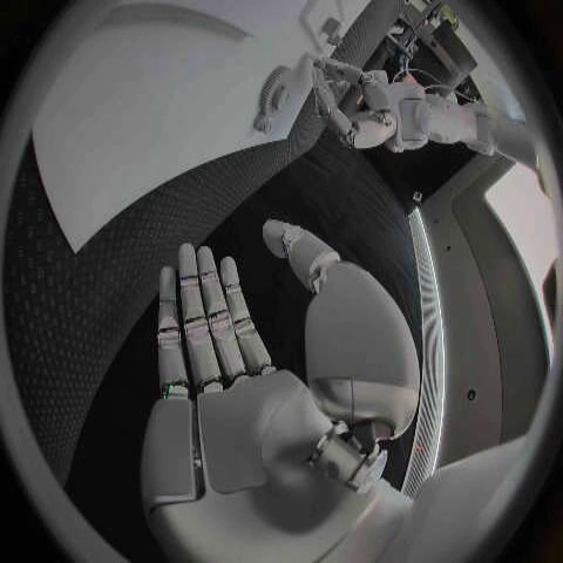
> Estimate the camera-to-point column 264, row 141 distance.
23.4 centimetres.
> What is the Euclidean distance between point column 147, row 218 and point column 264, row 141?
21.2 centimetres.
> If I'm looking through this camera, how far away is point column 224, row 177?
21.4 centimetres.
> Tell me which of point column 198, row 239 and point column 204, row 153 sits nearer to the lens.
Point column 204, row 153.
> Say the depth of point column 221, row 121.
12.5 centimetres.
